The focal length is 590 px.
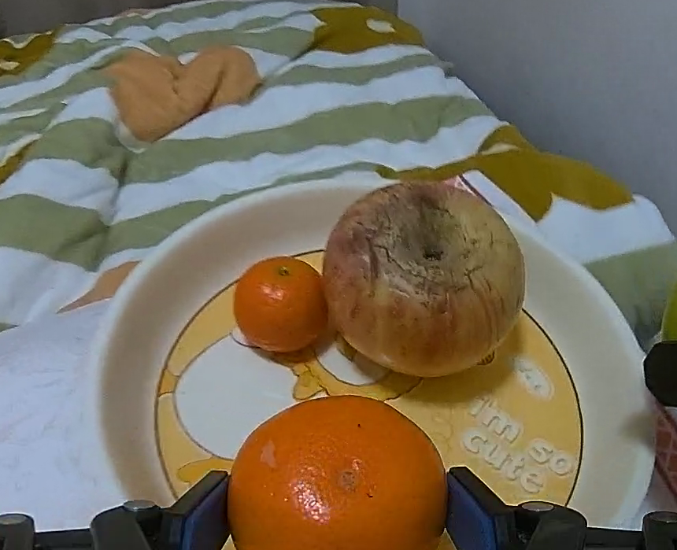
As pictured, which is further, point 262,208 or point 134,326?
point 262,208

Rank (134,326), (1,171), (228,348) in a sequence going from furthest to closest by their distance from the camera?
(1,171), (228,348), (134,326)

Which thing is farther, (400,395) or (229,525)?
(400,395)

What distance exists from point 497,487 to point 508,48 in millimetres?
891

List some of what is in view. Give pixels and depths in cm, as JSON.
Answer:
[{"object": "small tangerine", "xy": [279, 304], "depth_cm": 21.5}, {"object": "blotchy reddish-yellow apple", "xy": [424, 274], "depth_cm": 18.8}, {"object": "cream plate", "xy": [122, 319], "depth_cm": 20.4}]

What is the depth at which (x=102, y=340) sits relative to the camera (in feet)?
0.636

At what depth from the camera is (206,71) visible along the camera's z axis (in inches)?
30.28

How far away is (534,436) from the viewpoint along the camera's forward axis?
20.5 centimetres

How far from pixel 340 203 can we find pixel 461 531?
17.2 cm

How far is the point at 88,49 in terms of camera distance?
0.868 meters

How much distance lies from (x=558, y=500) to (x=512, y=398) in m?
0.046

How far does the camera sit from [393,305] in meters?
0.186

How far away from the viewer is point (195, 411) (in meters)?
0.207

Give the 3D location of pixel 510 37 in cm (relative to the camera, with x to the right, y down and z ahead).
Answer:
(28.3, -40.4, 90.2)

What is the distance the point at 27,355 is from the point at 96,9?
1.168 m

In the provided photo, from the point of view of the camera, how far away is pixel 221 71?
0.775 meters

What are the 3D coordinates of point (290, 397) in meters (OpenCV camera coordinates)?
(-0.018, 0.045, 0.215)

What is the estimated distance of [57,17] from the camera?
1.107 meters
